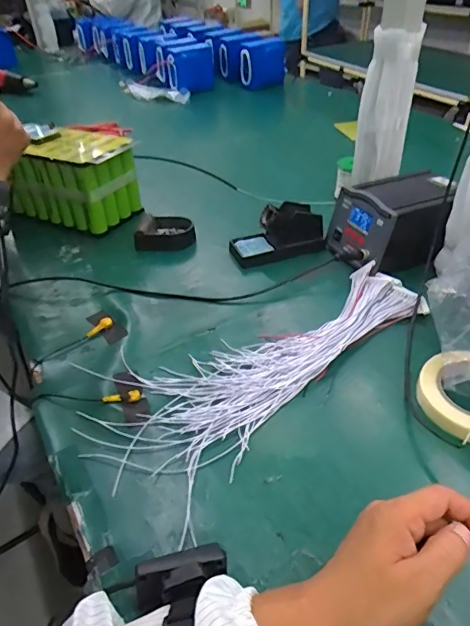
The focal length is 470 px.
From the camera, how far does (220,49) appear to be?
173.4 cm

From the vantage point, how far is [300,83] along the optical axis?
5.472 ft

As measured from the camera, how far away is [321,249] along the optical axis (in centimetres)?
78.3

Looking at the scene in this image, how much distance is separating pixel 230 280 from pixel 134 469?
1.150 ft

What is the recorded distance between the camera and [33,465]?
2.341 ft

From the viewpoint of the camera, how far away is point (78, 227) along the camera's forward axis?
853 millimetres

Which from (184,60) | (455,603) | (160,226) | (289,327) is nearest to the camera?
(455,603)

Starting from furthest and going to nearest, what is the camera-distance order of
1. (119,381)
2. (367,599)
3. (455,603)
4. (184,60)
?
(184,60)
(119,381)
(455,603)
(367,599)

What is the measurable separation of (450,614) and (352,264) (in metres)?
0.46

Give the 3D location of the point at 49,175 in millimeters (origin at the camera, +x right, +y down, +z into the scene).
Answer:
(-322, -238, 812)

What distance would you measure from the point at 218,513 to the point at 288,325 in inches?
10.73

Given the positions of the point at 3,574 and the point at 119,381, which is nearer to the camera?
the point at 119,381

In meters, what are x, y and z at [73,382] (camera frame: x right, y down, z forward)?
(-0.190, 0.082, 0.551)

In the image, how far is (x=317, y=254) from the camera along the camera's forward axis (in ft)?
2.52

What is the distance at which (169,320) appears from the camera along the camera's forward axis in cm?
64.6

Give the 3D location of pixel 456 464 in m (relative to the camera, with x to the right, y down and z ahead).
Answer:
(0.222, 0.151, 0.467)

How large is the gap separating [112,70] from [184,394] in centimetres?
195.3

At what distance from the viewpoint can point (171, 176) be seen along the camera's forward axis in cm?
112.5

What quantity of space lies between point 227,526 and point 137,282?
1.409ft

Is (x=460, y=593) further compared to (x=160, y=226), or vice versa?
(x=160, y=226)

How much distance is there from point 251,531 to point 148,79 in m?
1.75

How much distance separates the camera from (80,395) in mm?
534

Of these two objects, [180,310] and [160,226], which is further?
[160,226]
